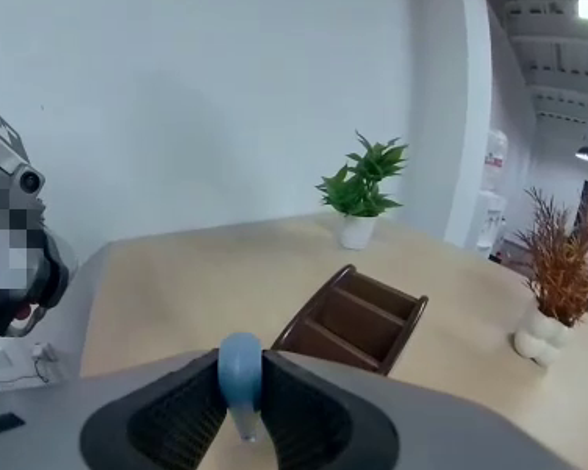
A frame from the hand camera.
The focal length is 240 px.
- deeper object, the blue utility knife at x=240, y=377 vs the point at x=61, y=211: The point at x=61, y=211
- greater camera distance (the point at x=197, y=217, the point at x=452, y=331): The point at x=197, y=217
- proximity winner the point at x=402, y=121 vs the point at x=108, y=138: The point at x=108, y=138
